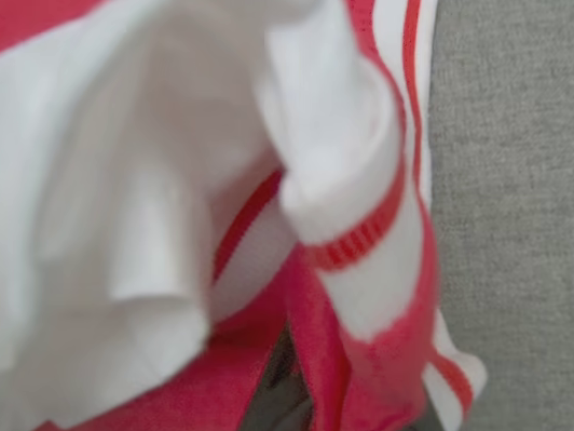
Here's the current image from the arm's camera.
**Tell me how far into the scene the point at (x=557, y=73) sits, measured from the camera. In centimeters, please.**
12.3 centimeters

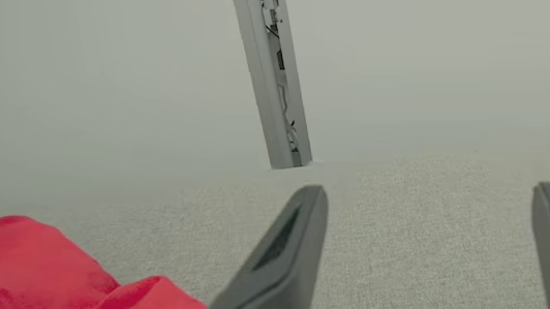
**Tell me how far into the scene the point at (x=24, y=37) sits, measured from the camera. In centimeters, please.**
79.7 centimeters

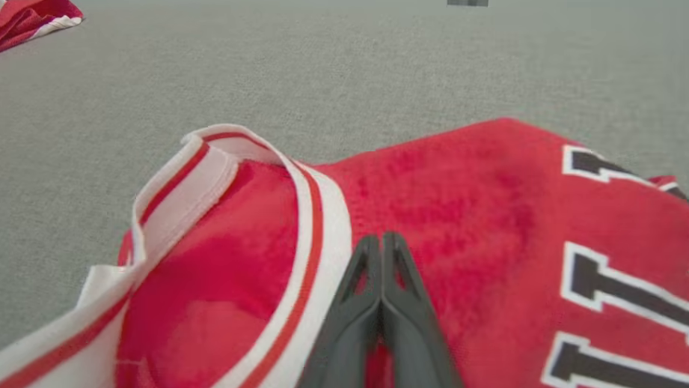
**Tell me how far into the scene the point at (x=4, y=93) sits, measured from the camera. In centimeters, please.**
31.4 centimeters

